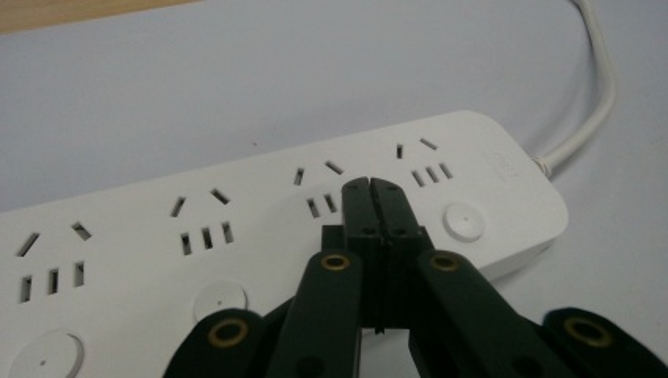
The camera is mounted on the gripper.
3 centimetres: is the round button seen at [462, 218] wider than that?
no

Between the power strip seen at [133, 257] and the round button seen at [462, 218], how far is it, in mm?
107

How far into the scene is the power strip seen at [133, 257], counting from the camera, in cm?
10.2

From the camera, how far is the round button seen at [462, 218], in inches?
4.7

